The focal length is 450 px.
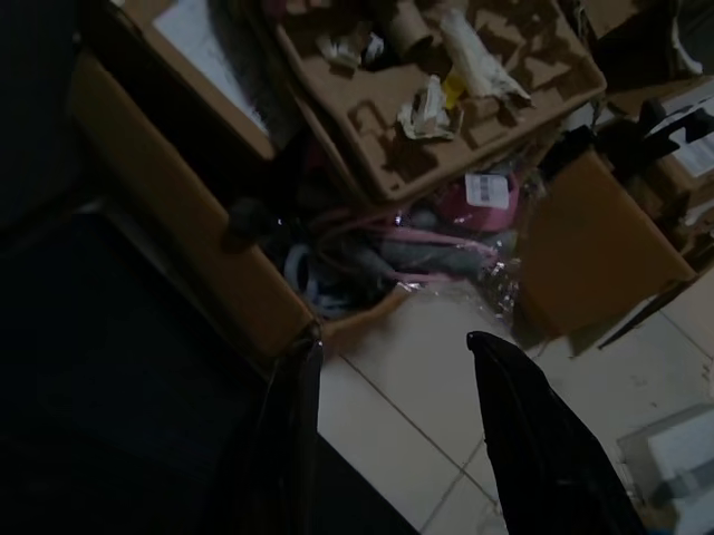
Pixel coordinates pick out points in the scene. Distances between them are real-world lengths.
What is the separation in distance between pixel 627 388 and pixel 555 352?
0.158m

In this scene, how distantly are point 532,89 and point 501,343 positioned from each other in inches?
17.62

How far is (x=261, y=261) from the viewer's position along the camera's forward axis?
20.31 inches

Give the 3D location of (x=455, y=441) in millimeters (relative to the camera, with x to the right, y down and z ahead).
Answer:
(161, 295, 750)

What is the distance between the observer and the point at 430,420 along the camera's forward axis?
2.454 ft

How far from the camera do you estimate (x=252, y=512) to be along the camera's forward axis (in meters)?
0.064

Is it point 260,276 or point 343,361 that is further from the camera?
point 343,361

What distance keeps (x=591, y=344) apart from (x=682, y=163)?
1.292ft

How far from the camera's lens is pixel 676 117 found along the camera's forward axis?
617 mm

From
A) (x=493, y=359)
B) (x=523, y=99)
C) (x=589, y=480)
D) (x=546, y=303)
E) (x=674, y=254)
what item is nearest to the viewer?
(x=589, y=480)

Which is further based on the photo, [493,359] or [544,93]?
[544,93]

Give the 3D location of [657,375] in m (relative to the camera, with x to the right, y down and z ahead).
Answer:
(0.585, 0.215, 0.880)

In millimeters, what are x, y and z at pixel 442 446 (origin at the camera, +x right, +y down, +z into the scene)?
(137, 299, 741)

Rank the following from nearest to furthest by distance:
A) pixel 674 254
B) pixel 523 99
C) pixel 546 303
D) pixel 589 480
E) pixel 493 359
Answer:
pixel 589 480 < pixel 493 359 < pixel 523 99 < pixel 674 254 < pixel 546 303

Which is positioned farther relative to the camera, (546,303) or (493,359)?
(546,303)

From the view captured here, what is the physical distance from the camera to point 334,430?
701 millimetres

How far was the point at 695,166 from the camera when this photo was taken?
0.606 m

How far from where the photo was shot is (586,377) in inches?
33.03

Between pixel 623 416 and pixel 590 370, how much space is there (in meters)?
0.099

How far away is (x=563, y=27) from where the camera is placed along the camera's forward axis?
0.485 metres

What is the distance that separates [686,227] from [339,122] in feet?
1.775

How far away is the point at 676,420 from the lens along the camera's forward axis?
0.855 metres

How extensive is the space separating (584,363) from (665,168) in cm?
39.9
